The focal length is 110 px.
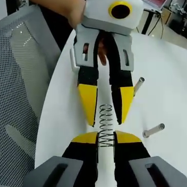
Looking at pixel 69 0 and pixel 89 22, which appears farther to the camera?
pixel 69 0

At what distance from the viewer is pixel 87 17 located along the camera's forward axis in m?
0.11

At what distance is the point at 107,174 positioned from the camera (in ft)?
0.50

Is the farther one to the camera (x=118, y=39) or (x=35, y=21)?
(x=35, y=21)

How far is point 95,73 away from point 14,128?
18.8 cm

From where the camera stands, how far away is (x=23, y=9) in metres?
0.15

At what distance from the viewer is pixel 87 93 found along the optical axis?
0.12 metres

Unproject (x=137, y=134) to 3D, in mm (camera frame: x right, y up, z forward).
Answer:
(86, -85, 199)

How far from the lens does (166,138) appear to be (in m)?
0.19

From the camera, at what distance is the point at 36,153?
0.526ft

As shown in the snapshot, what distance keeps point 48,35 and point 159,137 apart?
384 mm

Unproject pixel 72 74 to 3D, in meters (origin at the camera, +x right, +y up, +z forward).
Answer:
(-0.053, 0.047, 0.268)

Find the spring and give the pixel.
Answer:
[107, 123]

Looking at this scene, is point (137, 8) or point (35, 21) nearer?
point (137, 8)

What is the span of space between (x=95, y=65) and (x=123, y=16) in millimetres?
71

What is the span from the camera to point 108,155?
0.17 metres

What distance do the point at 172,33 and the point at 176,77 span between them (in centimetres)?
448.9

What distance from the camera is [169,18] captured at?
9.638 ft
